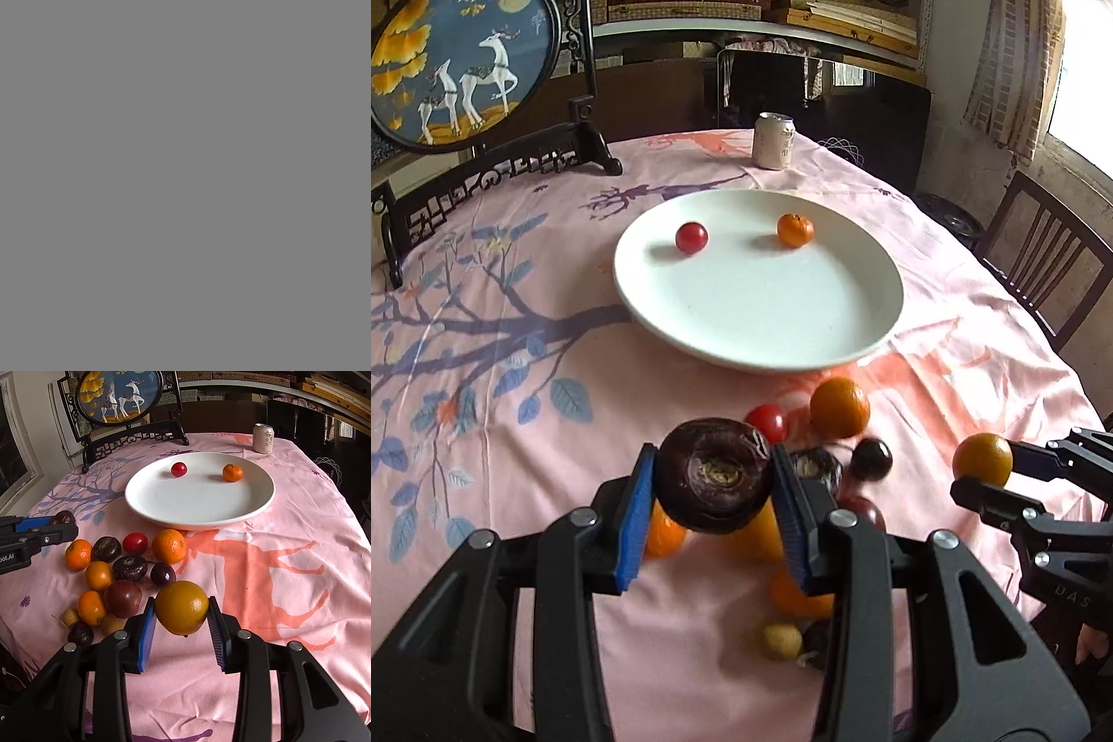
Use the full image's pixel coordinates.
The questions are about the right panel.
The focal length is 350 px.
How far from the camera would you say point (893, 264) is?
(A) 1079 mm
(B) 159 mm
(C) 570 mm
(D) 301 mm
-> (D) 301 mm
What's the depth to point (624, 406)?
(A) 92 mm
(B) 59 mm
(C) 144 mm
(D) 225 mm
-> (D) 225 mm
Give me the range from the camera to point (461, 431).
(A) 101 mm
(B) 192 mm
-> (B) 192 mm
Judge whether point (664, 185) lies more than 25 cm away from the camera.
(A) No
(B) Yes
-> (B) Yes
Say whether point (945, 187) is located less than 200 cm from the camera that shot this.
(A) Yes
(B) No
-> (A) Yes
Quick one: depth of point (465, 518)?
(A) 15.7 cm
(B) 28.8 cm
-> (A) 15.7 cm
